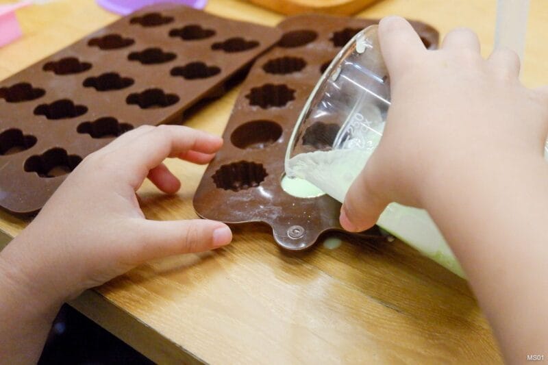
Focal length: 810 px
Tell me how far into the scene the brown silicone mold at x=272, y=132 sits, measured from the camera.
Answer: The brown silicone mold at x=272, y=132 sits about 50.8 centimetres away.
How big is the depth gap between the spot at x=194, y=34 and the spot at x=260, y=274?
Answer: About 19.4 centimetres.
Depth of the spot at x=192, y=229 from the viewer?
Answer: Roughly 41.7 centimetres.
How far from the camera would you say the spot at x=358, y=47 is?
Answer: Roughly 43.6 centimetres from the viewpoint.
